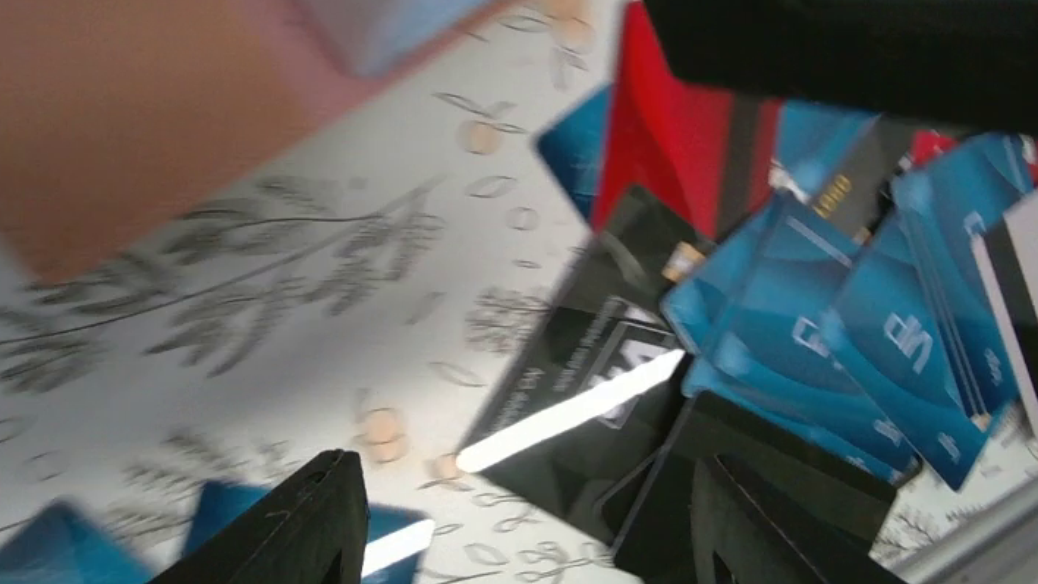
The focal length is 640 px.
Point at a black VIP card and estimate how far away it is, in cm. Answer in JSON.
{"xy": [601, 335], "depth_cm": 16.8}
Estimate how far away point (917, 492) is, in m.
0.21
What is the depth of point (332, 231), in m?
0.15
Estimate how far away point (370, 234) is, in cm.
14.9
